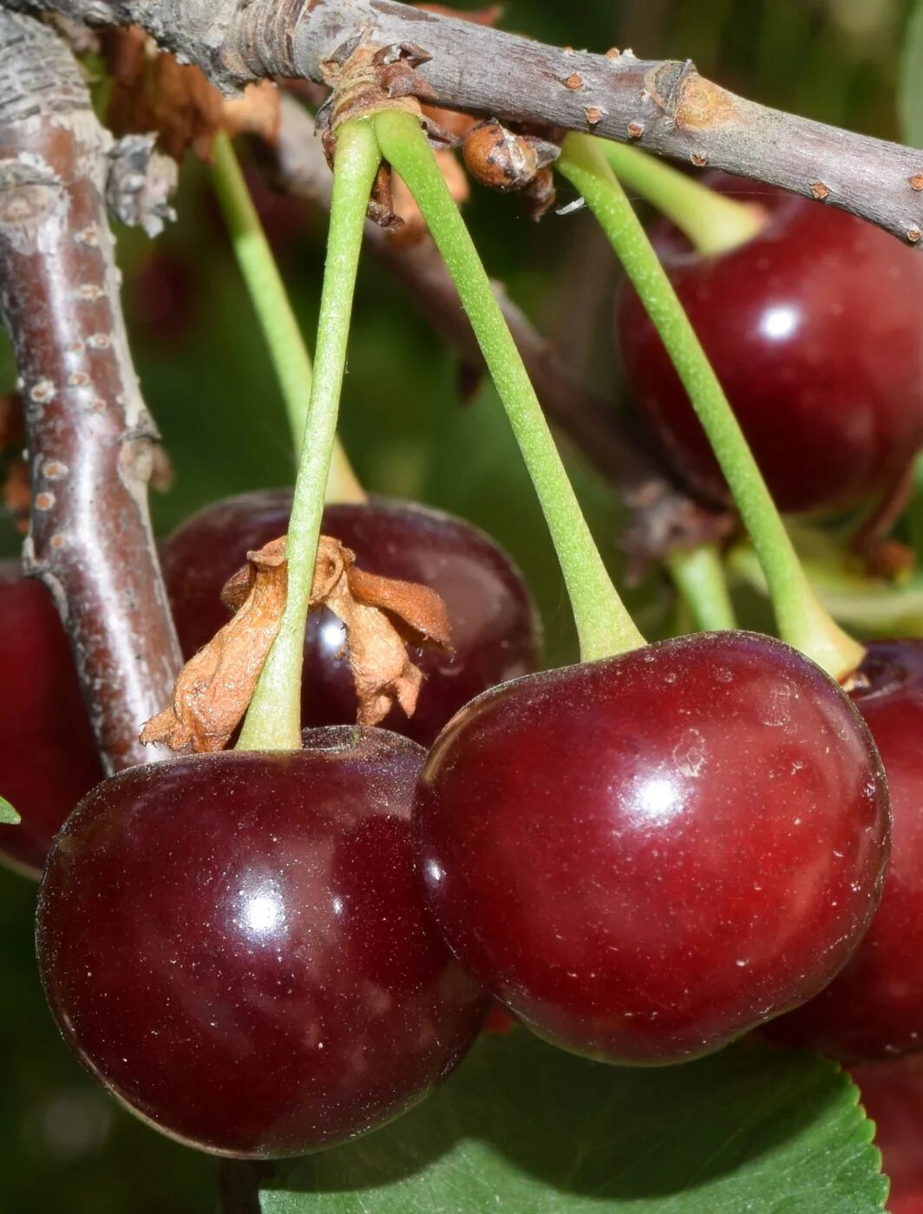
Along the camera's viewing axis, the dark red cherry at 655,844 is 10.8 centimeters out.
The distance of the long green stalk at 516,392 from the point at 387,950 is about 2.7 centimeters.
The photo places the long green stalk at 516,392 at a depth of 11.7 centimeters.
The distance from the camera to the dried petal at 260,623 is 12.1 centimeters.
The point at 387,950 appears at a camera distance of 11.3 centimeters.
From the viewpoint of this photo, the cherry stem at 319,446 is 11.7 centimeters away.
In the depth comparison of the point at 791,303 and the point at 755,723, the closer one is the point at 755,723.
